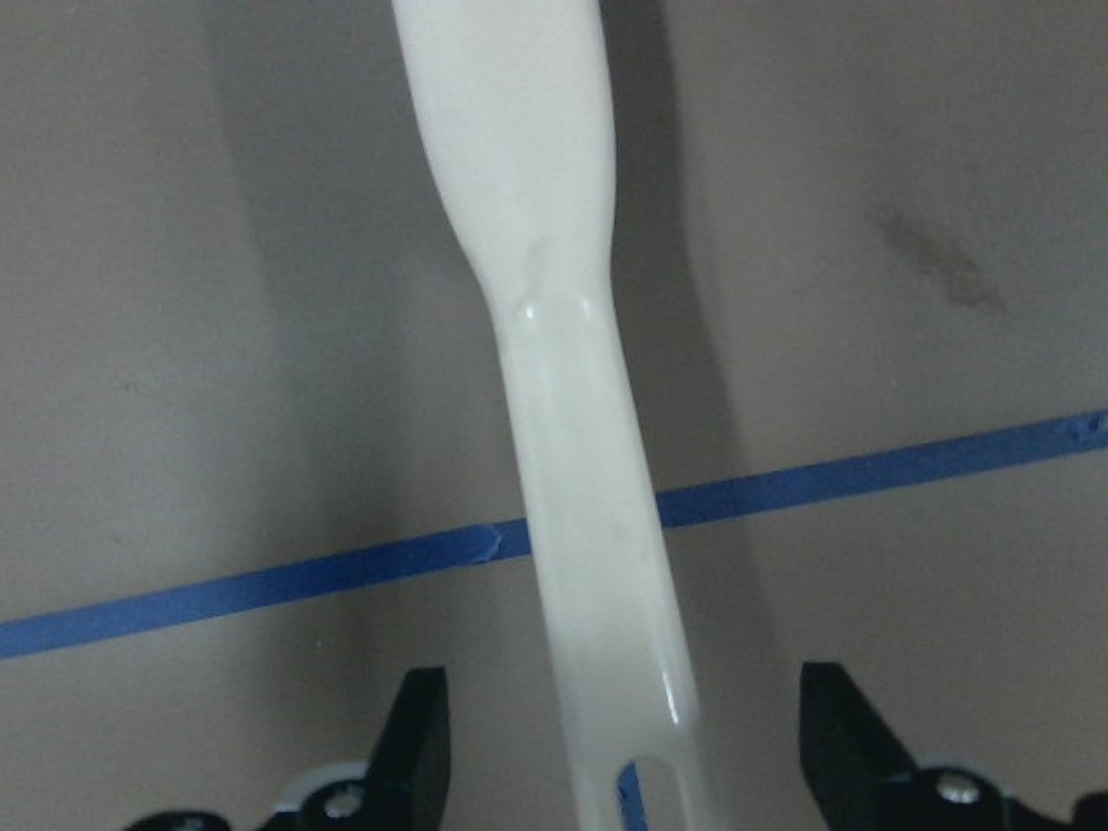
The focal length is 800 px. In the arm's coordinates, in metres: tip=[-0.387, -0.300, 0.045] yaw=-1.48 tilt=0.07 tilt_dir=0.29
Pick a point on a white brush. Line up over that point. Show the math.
White brush: pixel (506, 73)
Spot straight below the gripper: (621, 706)
Gap right in the picture: about -0.019 m
Gap up in the picture: about 0.122 m
Picture right, in the arm's axes = (cos(yaw), sin(yaw)) = (cos(-1.48), sin(-1.48)) = (0.091, -0.996)
Picture up, in the arm's axes = (-sin(yaw), cos(yaw)) = (0.996, 0.091)
Move = gap right * picture right + gap up * picture up = -0.019 * (0.091, -0.996) + 0.122 * (0.996, 0.091) = (0.120, 0.030) m
New position = tip + move = (-0.387, -0.300) + (0.120, 0.030) = (-0.267, -0.270) m
Distance to move = sqrt(0.120^2 + 0.030^2) = 0.124 m
Lined up already (within 0.02 m)? 0.124 >= 0.02, so no
